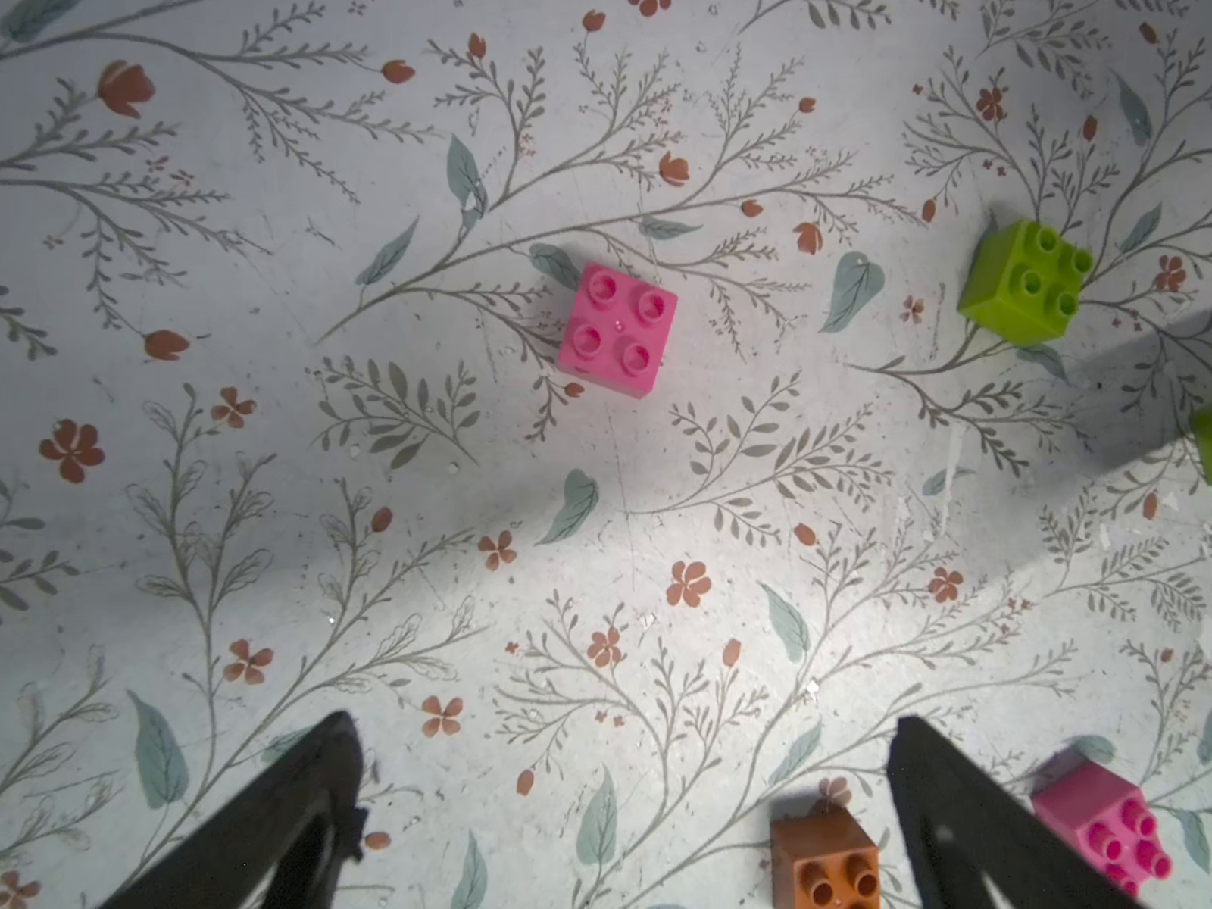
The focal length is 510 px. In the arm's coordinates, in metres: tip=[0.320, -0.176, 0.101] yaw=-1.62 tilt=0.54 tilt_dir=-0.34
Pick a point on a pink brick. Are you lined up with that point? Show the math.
Pink brick: pixel (619, 329)
Spot straight below the gripper: (601, 620)
Error right in the picture: about 0.004 m
Error up in the picture: about 0.090 m
Picture right, in the arm's axes = (cos(yaw), sin(yaw)) = (cos(-1.62), sin(-1.62)) = (-0.049, -0.999)
Picture up, in the arm's axes = (-sin(yaw), cos(yaw)) = (0.999, -0.049)
Move = error right * picture right + error up * picture up = 0.004 * (-0.049, -0.999) + 0.090 * (0.999, -0.049) = (0.090, -0.008) m
New position = tip + move = (0.320, -0.176) + (0.090, -0.008) = (0.410, -0.184) m
Length of the move = sqrt(0.090^2 + (-0.008)^2) = 0.090 m
Lined up (within 0.02 m)? 0.090 >= 0.02, so no
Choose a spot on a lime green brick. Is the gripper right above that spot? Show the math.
Lime green brick: pixel (1028, 273)
Spot straight below the gripper: (601, 620)
Error right in the picture: about 0.151 m
Error up in the picture: about 0.116 m
Picture right, in the arm's axes = (cos(yaw), sin(yaw)) = (cos(-1.62), sin(-1.62)) = (-0.049, -0.999)
Picture up, in the arm's axes = (-sin(yaw), cos(yaw)) = (0.999, -0.049)
Move = error right * picture right + error up * picture up = 0.151 * (-0.049, -0.999) + 0.116 * (0.999, -0.049) = (0.108, -0.157) m
New position = tip + move = (0.320, -0.176) + (0.108, -0.157) = (0.428, -0.333) m
Length of the move = sqrt(0.108^2 + (-0.157)^2) = 0.191 m
Lined up (within 0.02 m)? 0.191 >= 0.02, so no
